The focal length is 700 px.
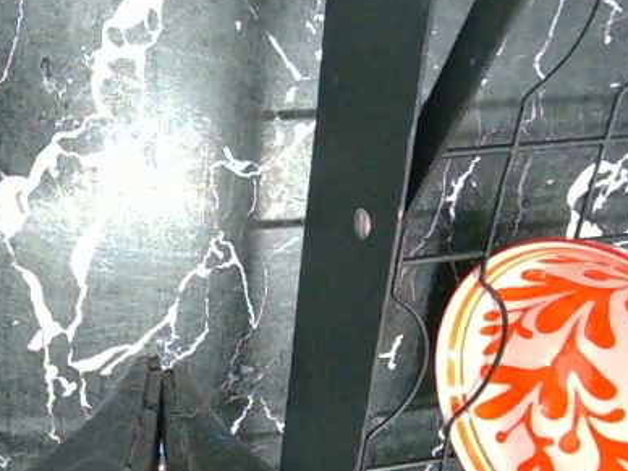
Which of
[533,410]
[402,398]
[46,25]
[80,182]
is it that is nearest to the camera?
[46,25]

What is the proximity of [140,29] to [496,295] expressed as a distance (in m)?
0.152

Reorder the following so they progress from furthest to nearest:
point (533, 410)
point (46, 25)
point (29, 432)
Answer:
point (533, 410) → point (29, 432) → point (46, 25)

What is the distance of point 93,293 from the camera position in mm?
228

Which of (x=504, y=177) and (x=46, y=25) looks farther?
(x=504, y=177)

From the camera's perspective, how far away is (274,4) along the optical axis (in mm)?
218

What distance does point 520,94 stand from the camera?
267mm

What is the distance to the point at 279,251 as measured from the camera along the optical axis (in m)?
0.251

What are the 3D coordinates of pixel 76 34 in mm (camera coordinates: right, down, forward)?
(-68, -58, 196)

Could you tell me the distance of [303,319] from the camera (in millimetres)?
239

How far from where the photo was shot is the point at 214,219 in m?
0.236

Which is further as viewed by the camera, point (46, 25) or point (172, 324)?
point (172, 324)

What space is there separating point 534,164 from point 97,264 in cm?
16.4

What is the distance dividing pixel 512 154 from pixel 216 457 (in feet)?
0.694

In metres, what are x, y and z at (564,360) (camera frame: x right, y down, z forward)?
(0.083, 0.043, 0.257)

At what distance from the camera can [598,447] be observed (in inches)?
9.71

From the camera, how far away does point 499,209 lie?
28.3 centimetres

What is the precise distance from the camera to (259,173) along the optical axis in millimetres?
237

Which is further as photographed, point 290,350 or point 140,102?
point 290,350

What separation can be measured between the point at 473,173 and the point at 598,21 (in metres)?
0.064

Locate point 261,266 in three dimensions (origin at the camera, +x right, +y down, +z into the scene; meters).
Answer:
(-0.019, 0.011, 0.250)

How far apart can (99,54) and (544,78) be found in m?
0.155

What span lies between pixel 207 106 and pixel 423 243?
10.1 cm
